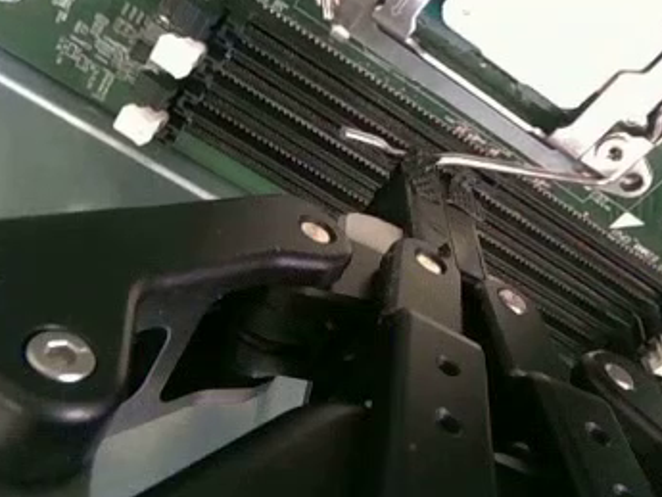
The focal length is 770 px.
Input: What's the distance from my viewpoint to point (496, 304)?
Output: 5 inches
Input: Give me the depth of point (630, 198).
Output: 7 inches
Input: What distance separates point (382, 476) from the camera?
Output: 3 inches
